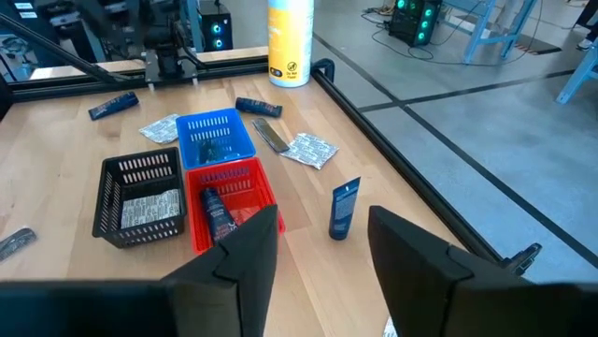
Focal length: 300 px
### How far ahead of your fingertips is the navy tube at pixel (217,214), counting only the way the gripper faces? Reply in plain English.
The navy tube at pixel (217,214) lies ahead of the gripper tips, along the gripper axis, by 28.5 cm.

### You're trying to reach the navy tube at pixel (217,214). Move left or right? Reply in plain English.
To grasp the navy tube at pixel (217,214), the jaws have to slide left.

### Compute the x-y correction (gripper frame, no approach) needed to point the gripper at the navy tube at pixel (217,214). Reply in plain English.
Aligning the claw with the navy tube at pixel (217,214) in the gripper's frame takes 12.6 cm left and 16.1 cm down.

